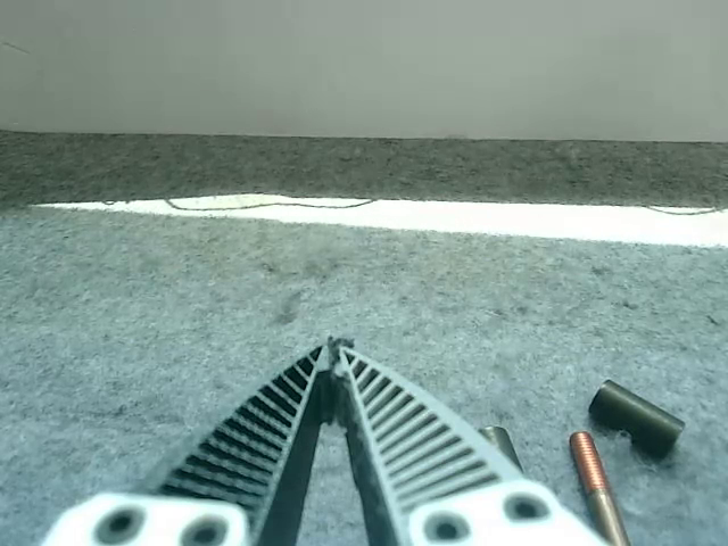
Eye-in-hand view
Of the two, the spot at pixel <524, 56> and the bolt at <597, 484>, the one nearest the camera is the bolt at <597, 484>.
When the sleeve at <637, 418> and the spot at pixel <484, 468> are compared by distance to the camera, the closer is the spot at pixel <484, 468>.
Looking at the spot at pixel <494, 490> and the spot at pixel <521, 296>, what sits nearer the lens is the spot at pixel <494, 490>.
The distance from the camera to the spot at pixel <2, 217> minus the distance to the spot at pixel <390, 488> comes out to 0.29 meters.
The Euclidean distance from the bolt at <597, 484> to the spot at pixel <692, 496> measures 0.04 meters.
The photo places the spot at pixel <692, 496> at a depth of 0.21 meters.
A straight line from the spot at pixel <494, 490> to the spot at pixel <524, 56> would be 0.40 meters long.
